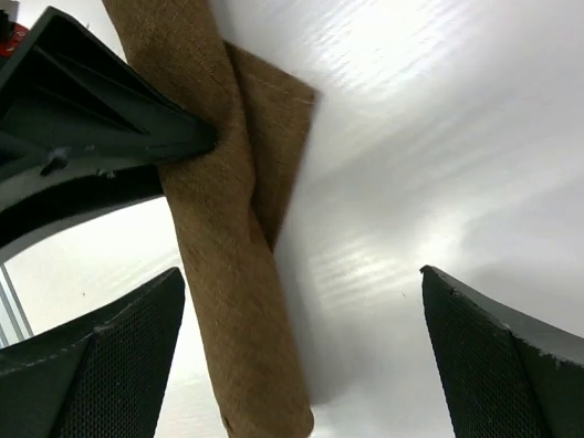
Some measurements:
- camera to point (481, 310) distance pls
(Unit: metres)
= 0.106
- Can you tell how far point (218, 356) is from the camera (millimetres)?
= 203
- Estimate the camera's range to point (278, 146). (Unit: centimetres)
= 20.3
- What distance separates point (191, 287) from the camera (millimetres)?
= 208
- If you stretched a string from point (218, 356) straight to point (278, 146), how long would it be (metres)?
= 0.101
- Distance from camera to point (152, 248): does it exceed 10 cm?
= Yes
